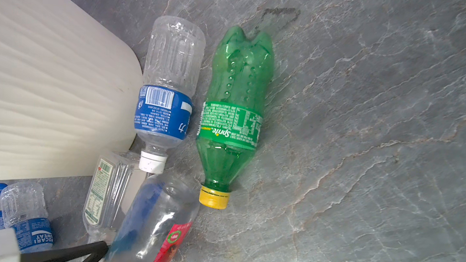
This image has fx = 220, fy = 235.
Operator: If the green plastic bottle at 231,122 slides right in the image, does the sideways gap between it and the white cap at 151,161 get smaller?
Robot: No
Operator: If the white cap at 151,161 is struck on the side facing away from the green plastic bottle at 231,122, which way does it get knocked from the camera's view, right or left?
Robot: Right
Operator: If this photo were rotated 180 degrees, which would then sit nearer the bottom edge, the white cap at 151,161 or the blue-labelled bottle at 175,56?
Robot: The blue-labelled bottle
